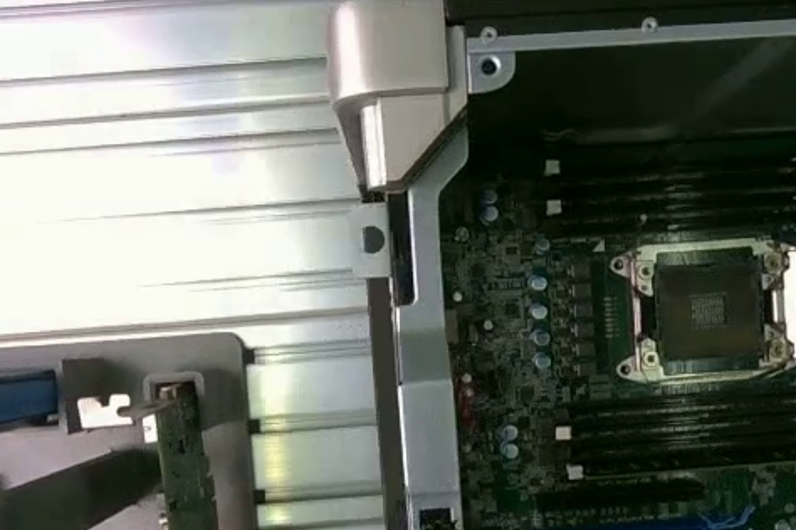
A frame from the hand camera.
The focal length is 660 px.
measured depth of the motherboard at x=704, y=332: 0.351 meters.
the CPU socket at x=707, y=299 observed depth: 0.350 meters.
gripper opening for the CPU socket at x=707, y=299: 0.081 meters.
